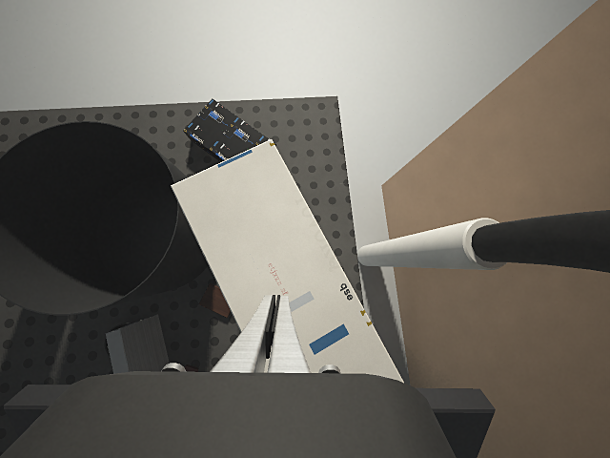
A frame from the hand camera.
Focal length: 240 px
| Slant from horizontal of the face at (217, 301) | 0° |
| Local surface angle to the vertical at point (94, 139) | 1° |
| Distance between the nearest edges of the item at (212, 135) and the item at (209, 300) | 17.8 centimeters |
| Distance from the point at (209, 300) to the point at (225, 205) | 27.8 centimeters |
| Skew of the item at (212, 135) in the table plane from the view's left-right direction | 36° |
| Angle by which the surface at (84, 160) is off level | 89° |
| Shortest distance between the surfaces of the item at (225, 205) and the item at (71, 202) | 3.8 centimeters |
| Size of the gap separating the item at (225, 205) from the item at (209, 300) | 5.4 centimeters |
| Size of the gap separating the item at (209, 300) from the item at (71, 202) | 2.2 centimeters |
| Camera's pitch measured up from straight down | 9° |
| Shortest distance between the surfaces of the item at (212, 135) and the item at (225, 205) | 7.3 centimeters |
